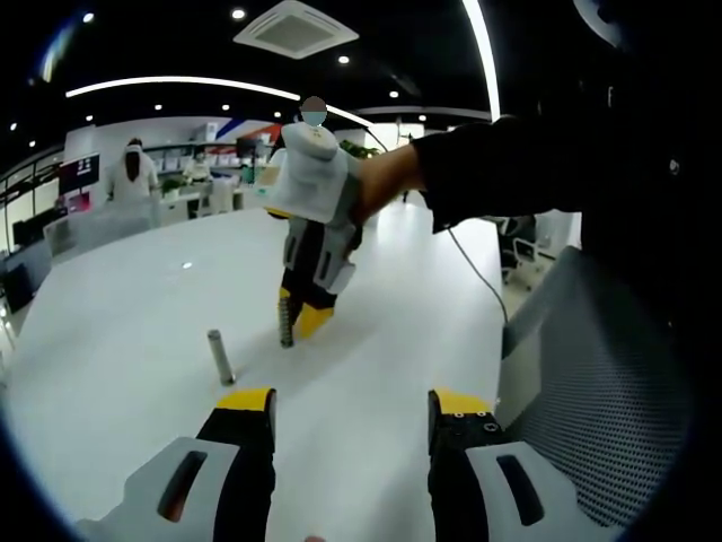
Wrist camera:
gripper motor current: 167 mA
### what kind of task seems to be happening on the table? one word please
grasping

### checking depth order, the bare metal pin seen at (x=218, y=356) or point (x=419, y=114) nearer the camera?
the bare metal pin seen at (x=218, y=356)

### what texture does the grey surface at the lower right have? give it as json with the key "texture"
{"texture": "mesh"}

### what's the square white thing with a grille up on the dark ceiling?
it's a ceiling air conditioner vent.

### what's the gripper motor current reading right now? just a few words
it's 167 mA

